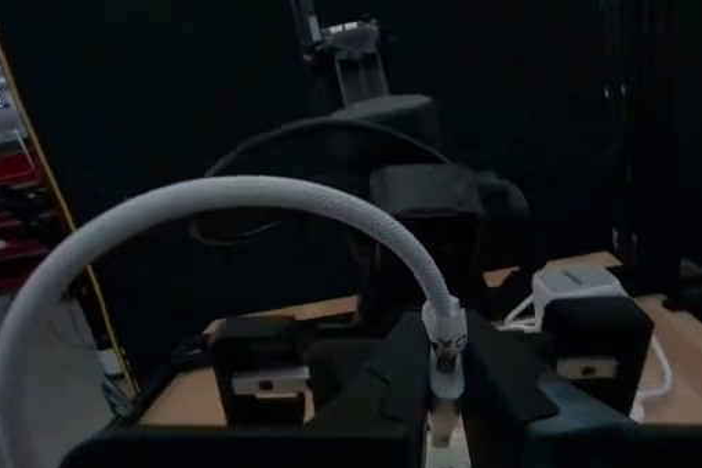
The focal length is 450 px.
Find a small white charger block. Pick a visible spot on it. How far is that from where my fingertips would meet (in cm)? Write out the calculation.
Where the fingertips would meet: at (436, 330), depth: about 11.0 cm
Small white charger block: at (579, 280), depth: about 38.1 cm
Ahead = object depth - fingertip depth = 38.1 - 11.0 = 27.1 cm
Right of the fingertips: about 14.8 cm
Down from the fingertips: about 0.5 cm
Straight-line distance = sqrt(ahead^2 + right^2 + down^2) = sqrt(27.1^2 + 14.8^2 + 0.5^2) = 30.9 cm
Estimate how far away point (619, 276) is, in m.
0.652
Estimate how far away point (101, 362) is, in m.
2.576
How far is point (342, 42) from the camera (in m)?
0.401
